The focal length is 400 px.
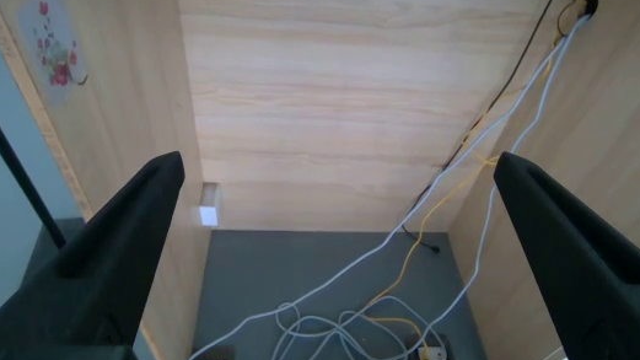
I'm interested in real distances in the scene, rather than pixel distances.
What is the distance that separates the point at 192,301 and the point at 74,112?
67.3 centimetres

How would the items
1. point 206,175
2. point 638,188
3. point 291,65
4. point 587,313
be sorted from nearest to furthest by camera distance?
point 587,313
point 638,188
point 291,65
point 206,175

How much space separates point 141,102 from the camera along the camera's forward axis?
53.6 centimetres

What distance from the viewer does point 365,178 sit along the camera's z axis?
1070 millimetres

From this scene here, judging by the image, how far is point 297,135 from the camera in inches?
37.43

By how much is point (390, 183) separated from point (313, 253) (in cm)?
28.9

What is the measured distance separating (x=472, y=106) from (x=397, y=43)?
0.246m

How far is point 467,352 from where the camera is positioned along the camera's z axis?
1.041 meters

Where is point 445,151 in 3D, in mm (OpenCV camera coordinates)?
(308, -67, 1021)

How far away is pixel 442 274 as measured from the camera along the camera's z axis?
116.3cm

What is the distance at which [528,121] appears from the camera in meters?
0.894

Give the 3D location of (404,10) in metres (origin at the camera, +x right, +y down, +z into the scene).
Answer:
(0.155, -0.308, 0.759)

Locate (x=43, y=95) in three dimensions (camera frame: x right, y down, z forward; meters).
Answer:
(-0.210, -0.064, 0.312)

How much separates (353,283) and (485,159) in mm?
469

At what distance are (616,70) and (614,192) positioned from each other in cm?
20.1

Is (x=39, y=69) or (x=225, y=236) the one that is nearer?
(x=39, y=69)

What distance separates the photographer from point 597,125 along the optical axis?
72.6cm

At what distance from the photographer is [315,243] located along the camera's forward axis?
117.8 cm

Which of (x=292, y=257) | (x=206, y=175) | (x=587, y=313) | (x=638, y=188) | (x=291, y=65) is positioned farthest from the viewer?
(x=292, y=257)

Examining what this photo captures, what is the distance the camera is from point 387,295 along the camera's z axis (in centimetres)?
110.2

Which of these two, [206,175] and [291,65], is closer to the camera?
[291,65]

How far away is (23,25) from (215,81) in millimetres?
551

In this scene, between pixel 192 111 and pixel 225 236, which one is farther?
pixel 225 236
